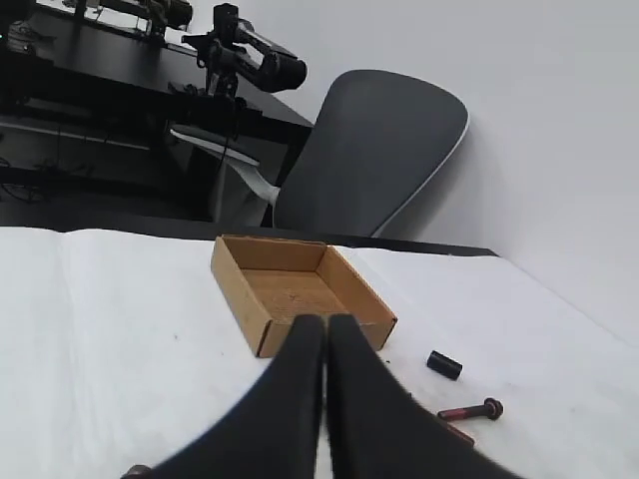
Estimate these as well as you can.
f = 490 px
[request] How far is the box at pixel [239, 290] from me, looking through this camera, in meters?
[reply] 0.481
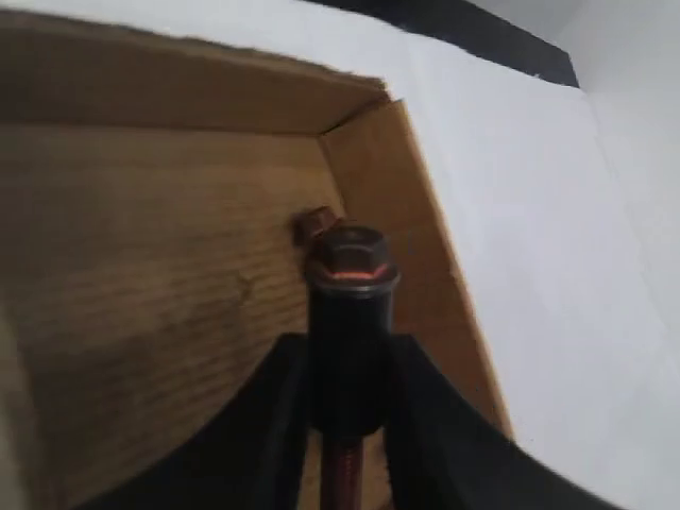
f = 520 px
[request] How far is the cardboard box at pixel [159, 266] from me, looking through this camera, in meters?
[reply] 0.155
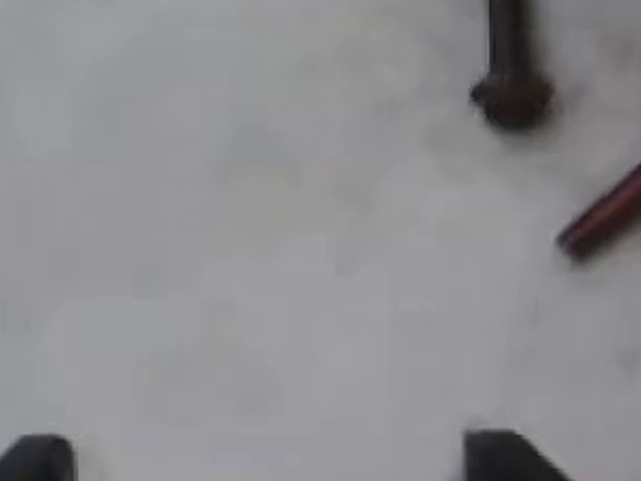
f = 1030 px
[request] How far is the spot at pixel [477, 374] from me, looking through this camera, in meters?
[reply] 0.262
